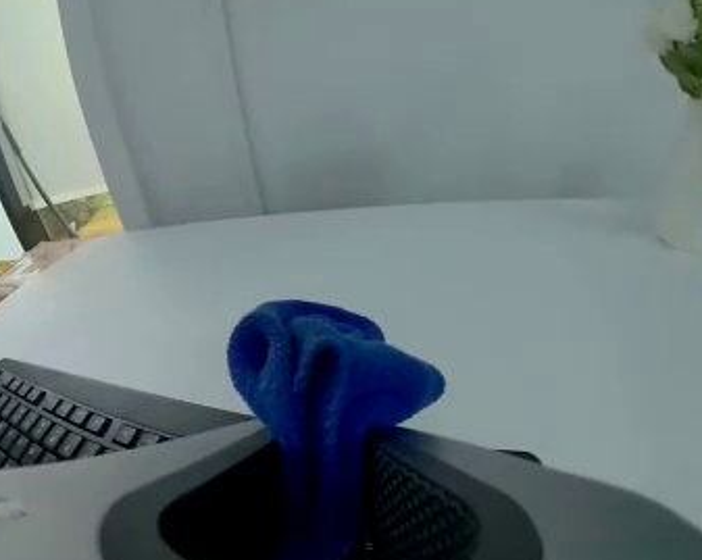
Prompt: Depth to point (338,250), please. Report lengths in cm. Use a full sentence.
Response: Seen from the camera, point (338,250) lies at a depth of 37.4 cm.

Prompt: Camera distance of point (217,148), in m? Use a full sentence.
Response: The range from the camera to point (217,148) is 0.573 m.

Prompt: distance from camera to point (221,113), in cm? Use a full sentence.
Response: Seen from the camera, point (221,113) lies at a depth of 53.5 cm.

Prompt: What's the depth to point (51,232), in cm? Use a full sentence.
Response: From where the picture was taken, point (51,232) is about 107.8 cm away.

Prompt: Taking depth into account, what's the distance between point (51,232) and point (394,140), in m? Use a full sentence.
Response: The Euclidean distance from point (51,232) to point (394,140) measures 1.545 m.

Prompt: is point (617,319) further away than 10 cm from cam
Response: yes

